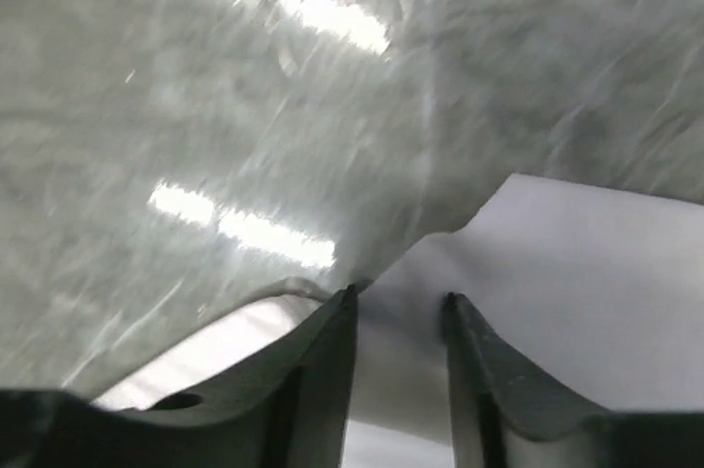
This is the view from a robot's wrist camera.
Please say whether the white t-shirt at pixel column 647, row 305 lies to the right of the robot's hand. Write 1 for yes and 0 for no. 1
